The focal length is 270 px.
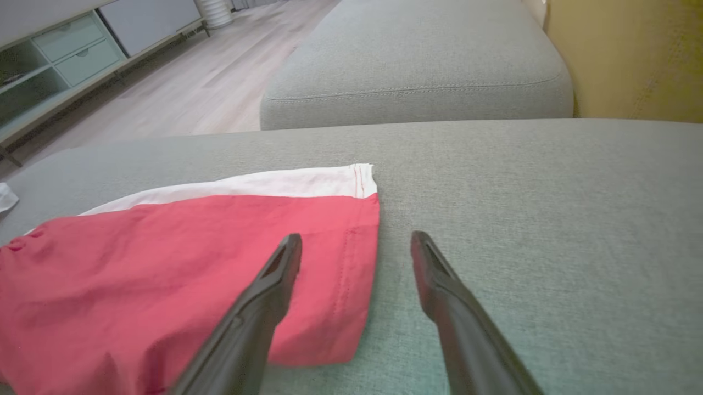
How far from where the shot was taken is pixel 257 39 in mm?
2168

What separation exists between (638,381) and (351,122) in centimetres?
45.5

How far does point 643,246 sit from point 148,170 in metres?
0.452

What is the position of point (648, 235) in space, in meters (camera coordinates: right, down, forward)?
(0.186, 0.010, 0.160)

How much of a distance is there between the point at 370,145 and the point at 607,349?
230 mm

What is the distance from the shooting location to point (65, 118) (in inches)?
70.36

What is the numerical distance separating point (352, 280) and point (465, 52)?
47.3 cm

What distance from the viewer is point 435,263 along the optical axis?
9.3 centimetres

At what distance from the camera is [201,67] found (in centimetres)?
193.2

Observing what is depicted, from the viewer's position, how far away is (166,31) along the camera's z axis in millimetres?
2151

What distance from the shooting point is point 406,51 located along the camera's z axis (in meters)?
0.475

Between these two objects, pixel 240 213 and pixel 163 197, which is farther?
pixel 163 197

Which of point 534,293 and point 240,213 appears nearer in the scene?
point 534,293

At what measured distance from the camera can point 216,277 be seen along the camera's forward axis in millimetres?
156

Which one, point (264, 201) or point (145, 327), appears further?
point (264, 201)

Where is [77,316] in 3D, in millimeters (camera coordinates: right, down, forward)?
(-158, 56, 148)

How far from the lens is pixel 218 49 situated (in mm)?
2188
